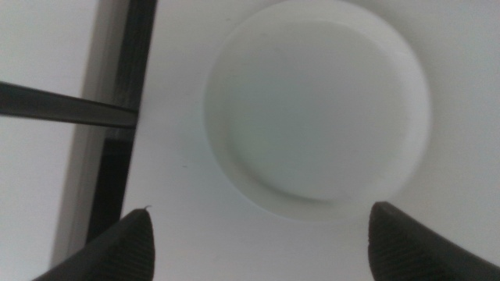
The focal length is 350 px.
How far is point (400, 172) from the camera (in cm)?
28.9
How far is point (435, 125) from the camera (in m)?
0.29
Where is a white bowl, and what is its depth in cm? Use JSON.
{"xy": [316, 109], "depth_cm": 30.2}
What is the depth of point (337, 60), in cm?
30.3
